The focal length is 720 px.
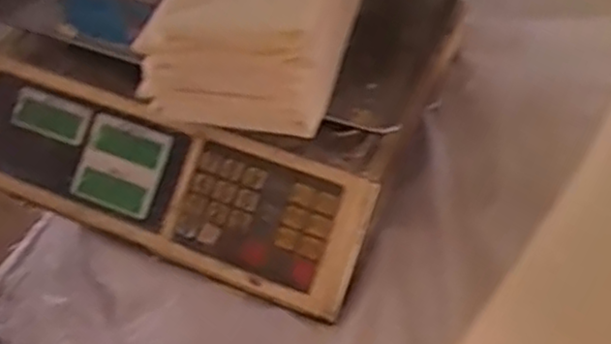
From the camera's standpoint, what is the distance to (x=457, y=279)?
0.50 metres

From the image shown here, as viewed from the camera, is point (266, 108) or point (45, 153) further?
point (45, 153)

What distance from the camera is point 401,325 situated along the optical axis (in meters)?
0.47

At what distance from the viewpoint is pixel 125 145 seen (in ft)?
1.74

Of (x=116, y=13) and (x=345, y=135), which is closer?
(x=345, y=135)

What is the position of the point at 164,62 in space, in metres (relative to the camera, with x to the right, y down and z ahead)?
(-0.093, -0.072, 0.464)

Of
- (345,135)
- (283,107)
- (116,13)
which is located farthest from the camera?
(116,13)

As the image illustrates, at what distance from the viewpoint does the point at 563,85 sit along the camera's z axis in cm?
62.9

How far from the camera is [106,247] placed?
20.68 inches

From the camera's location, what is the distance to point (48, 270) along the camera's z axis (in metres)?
0.64

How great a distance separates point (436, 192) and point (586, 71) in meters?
0.20

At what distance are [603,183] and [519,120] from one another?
0.415 ft

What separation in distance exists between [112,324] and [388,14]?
1.031 ft

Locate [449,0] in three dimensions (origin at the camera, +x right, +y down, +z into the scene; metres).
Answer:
(0.117, -0.139, 0.585)

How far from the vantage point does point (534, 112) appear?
612 millimetres

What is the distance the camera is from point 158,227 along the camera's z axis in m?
0.51

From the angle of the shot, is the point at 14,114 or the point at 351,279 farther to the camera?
the point at 14,114

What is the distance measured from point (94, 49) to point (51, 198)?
124 mm

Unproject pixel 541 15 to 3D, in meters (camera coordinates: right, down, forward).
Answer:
(0.224, -0.149, 0.688)

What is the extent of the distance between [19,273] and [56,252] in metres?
0.06

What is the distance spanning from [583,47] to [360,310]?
1.126ft

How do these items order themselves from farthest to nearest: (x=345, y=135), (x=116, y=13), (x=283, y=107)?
(x=116, y=13)
(x=345, y=135)
(x=283, y=107)

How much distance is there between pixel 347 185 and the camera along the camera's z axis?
1.586 feet
